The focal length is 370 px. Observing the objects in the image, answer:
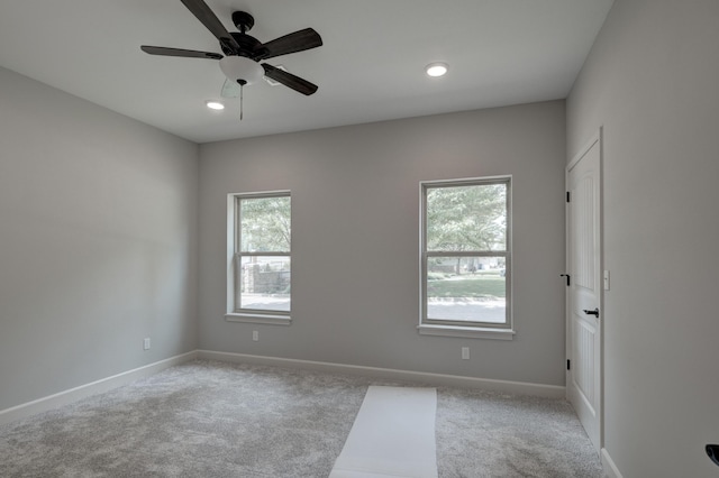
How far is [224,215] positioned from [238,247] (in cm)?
43

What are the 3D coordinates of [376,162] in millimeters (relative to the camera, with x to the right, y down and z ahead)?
(185, -816, 3949)

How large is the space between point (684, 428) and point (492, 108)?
2941mm

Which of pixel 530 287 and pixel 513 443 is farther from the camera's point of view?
pixel 530 287

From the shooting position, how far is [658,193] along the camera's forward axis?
5.22ft

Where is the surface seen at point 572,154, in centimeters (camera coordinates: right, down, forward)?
(177, -71, 310)

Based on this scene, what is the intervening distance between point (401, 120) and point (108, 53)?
2.54m

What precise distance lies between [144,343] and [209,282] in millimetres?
979

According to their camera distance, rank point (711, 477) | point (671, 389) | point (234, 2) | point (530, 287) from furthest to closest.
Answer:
point (530, 287) > point (234, 2) > point (671, 389) > point (711, 477)

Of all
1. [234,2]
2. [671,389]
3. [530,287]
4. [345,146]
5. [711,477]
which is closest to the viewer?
[711,477]

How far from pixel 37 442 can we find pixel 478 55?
4077 mm

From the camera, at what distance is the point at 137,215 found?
12.9ft

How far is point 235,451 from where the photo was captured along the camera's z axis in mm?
2441

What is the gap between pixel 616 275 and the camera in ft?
6.84

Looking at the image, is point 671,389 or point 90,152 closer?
point 671,389

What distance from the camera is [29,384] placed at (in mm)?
2984

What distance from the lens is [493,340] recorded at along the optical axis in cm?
353

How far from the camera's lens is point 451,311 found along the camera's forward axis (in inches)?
149

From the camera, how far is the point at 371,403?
3.20 metres

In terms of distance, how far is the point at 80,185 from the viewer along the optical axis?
11.1 ft

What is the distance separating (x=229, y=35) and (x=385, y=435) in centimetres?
270

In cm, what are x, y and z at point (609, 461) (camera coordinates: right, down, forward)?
(144, 129, 215)

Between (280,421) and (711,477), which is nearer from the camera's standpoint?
(711,477)
